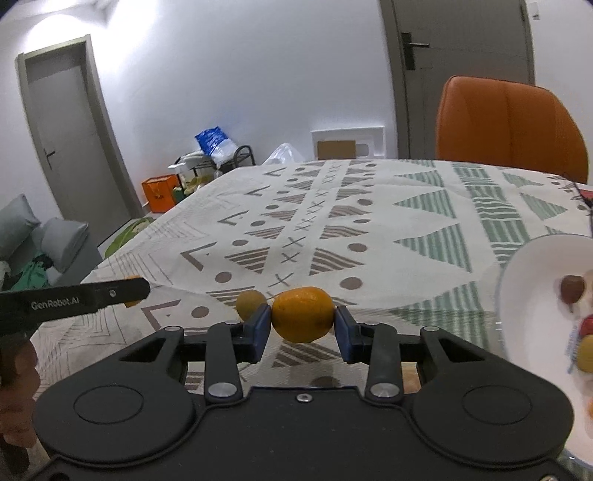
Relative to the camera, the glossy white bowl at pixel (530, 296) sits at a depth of 15 centimeters.
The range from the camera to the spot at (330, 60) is 136 centimeters.
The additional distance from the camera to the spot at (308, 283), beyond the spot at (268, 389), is 18 centimeters.
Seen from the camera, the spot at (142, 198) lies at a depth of 246 centimeters.
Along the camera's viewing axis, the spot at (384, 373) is 6 centimeters out.
